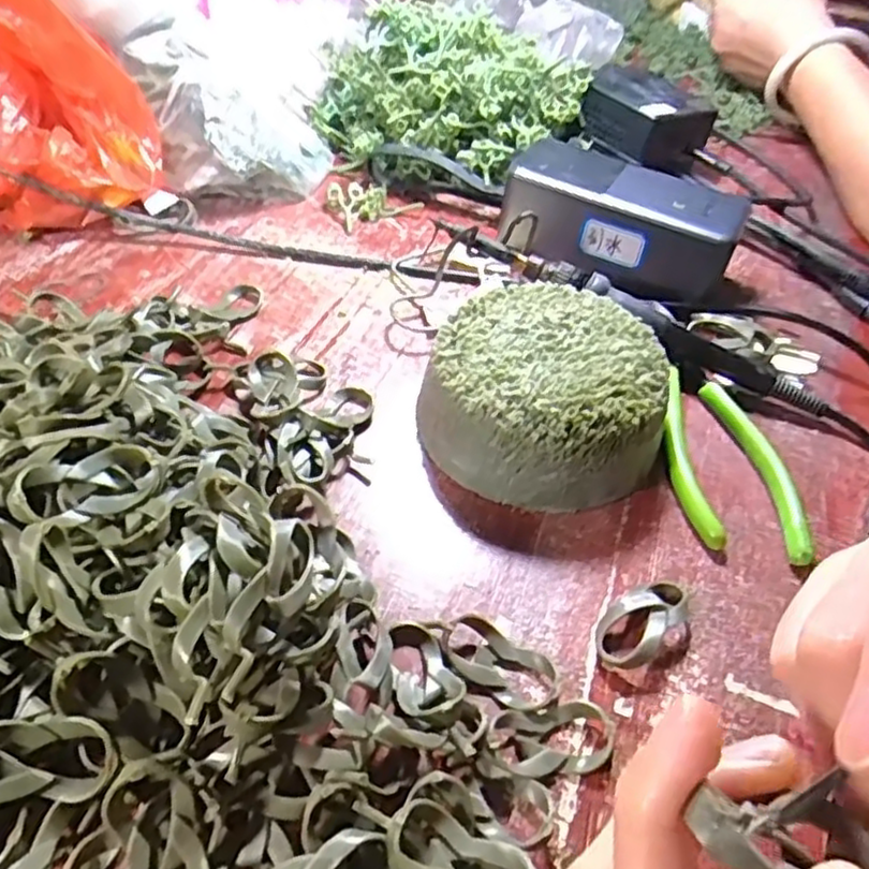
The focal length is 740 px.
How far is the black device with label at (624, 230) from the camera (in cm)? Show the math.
Endpoints: (505, 182), (730, 259)
Actual span ≈ 13.7 cm
Span in the image = √((730 − 505)² + (259 − 182)²) = 238 px
Distance = focal length × actual span ÷ span in the image = 740 × 13.7 ÷ 238 = 42.6 cm
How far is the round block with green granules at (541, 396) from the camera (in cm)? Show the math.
Endpoints: (417, 396), (667, 396)
Actual span ≈ 11.2 cm
Span in the image = 667 − 417 = 250 px
Distance = focal length × actual span ÷ span in the image = 740 × 11.2 ÷ 250 = 33.2 cm
